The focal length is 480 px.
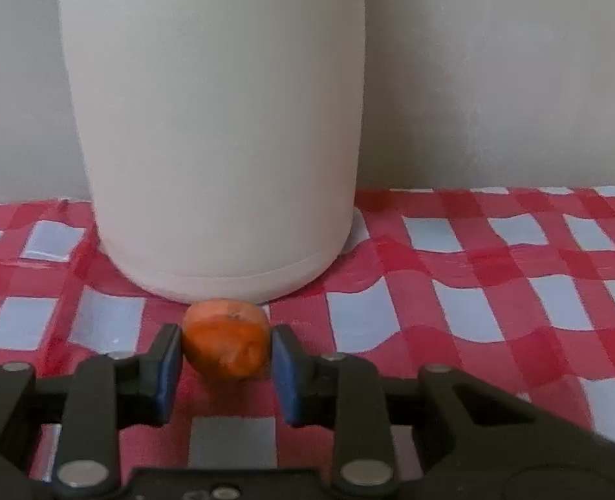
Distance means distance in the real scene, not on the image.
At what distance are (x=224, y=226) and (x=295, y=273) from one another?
0.043 m

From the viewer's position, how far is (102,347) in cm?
18.4

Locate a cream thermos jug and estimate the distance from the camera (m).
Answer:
(213, 94), 0.153 m

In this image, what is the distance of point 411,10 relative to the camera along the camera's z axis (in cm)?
27.3

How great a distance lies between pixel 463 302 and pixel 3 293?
22.2 cm

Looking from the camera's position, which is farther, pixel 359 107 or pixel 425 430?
pixel 359 107

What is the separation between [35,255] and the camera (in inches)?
8.97

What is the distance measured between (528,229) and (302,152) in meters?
0.160

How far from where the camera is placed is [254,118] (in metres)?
0.162

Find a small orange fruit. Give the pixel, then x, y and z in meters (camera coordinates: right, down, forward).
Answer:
[224, 341], at (-0.024, 0.027, 0.141)

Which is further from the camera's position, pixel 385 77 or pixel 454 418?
pixel 385 77

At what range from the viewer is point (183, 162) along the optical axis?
0.547 ft

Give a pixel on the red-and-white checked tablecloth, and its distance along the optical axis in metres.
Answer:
(562, 301), 0.217 metres

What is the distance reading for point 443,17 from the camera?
0.908 ft

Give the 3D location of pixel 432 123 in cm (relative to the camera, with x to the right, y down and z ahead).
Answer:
(8.9, -8.6, 32.0)

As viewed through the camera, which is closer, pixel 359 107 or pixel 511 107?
pixel 359 107

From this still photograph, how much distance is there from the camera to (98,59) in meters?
0.151

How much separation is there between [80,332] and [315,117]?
13.1 centimetres

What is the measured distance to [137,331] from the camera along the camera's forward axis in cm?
19.3

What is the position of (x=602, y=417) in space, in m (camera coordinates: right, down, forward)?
(0.124, 0.069, 0.163)
